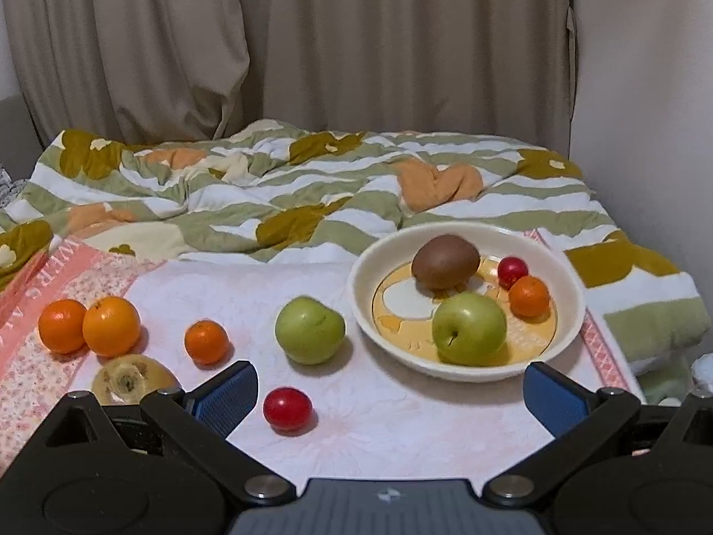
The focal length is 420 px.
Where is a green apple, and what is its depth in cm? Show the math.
Pixel: (310, 331)
Endpoints: (277, 315), (338, 351)
Size in pixels = sqrt((338 - 277)^2 + (351 - 315)^2) = 71 px
Actual size: about 5.3 cm
Depth = focal length * actual size / size in pixels = 420 * 5.3 / 71 = 31.4 cm
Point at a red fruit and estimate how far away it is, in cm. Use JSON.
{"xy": [287, 409], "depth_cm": 26.0}
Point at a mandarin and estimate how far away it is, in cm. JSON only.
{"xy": [206, 342], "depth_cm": 30.7}
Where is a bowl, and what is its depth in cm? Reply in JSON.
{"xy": [569, 325], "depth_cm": 31.0}
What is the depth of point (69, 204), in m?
0.900
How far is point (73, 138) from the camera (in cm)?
97.2
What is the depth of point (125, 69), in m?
1.156
